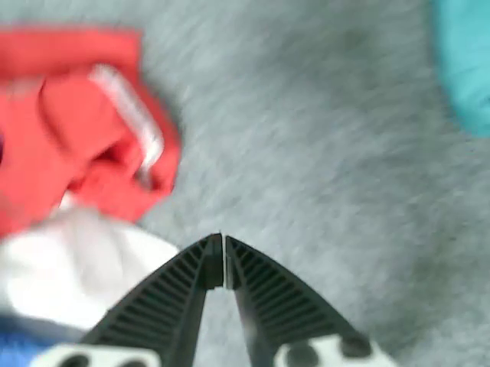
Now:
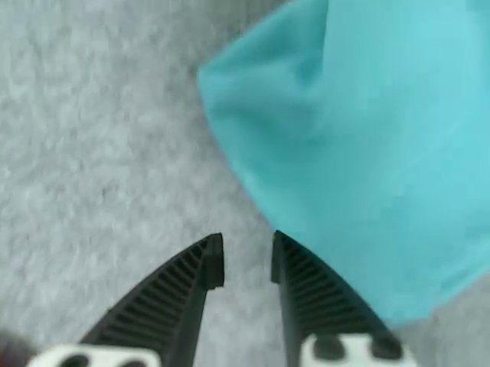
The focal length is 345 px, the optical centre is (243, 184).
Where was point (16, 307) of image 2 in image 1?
[176, 61]
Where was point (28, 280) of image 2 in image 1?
[198, 39]
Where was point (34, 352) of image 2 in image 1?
[175, 109]
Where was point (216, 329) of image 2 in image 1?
[343, 133]
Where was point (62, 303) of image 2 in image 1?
[219, 70]
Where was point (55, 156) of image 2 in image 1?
out of view
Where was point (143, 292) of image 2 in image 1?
on the gripper
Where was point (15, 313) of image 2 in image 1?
[173, 66]
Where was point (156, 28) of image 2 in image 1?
out of view
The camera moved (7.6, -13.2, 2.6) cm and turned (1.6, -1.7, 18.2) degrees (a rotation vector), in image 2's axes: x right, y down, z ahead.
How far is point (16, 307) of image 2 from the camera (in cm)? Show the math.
Same point in image 1: (176, 61)
Lens distortion: small
Without the rotation = (176, 61) rotated by (-1.6, 1.7, -18.2) degrees = (154, 97)
Shift in y = 97 - 307 = -210 px
Pixels from centre = 97 - 184 = -87 px
Depth = (focal length × move down - pixels from centre × move ahead) / shift = (345 × (-13.2) - (-87) × 2.6) / (-210) = (-4554 - (-226.2)) / (-210) = -4327.8 / (-210) = 20.6 cm
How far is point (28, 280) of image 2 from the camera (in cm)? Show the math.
Same point in image 1: (198, 39)
Lens distortion: small
Without the rotation = (198, 39) rotated by (-1.6, 1.7, -18.2) degrees = (168, 70)
Shift in y = 70 - 280 = -210 px
Pixels from centre = 70 - 184 = -114 px
Depth = (focal length × move down - pixels from centre × move ahead) / shift = (345 × (-13.2) - (-114) × 2.6) / (-210) = (-4554 - (-296.4)) / (-210) = -4257.6 / (-210) = 20.3 cm
